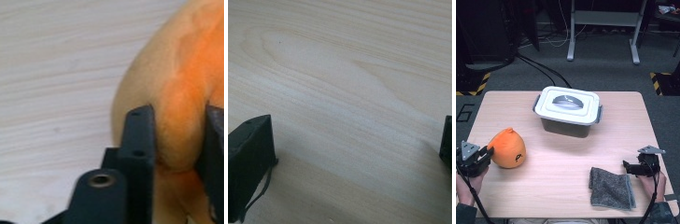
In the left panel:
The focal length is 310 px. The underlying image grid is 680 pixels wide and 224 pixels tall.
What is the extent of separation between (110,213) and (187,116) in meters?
0.049

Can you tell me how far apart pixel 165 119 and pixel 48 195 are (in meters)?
0.146

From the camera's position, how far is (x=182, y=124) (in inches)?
3.86

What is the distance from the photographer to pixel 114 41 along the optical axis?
33.1 centimetres

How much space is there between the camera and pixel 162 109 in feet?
0.341

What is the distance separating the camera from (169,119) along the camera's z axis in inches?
3.90

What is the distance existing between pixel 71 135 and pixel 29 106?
0.053 m

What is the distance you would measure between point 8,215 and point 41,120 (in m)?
0.082

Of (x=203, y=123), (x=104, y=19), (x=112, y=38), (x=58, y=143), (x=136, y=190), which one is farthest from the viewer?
(x=104, y=19)

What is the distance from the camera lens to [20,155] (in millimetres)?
248

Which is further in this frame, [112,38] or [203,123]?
[112,38]

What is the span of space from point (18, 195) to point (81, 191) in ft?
0.560

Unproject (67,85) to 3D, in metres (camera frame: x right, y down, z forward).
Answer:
(-0.039, -0.024, 0.293)

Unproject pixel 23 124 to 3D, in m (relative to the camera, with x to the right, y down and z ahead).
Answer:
(-0.071, 0.011, 0.268)

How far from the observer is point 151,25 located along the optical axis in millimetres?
343

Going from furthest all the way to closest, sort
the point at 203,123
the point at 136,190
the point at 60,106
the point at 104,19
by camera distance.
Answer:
the point at 104,19 > the point at 60,106 > the point at 203,123 > the point at 136,190

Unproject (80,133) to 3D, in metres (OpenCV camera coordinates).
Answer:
(-0.024, 0.017, 0.254)

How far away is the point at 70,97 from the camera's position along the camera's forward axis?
0.282 m

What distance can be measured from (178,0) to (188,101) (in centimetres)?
30.4

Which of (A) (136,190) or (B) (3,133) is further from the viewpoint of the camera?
(B) (3,133)

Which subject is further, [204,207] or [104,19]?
[104,19]

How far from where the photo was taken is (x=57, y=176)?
23.0cm

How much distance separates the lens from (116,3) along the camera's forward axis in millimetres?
382
